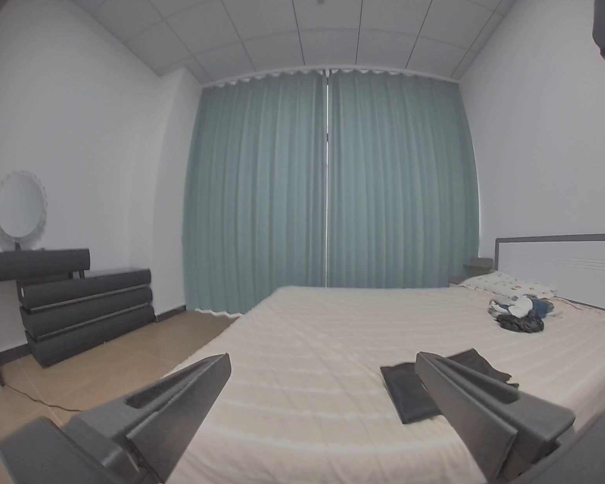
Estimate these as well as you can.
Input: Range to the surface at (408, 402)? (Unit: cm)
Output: 30
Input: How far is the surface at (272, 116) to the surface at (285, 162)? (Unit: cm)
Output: 62
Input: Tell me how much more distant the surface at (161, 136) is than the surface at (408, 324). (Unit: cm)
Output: 100
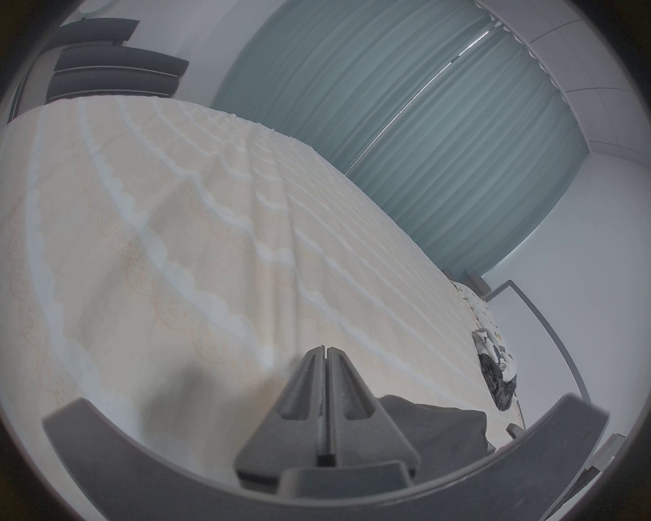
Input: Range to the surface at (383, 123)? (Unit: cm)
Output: 112
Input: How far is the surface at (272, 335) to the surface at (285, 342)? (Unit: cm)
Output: 1
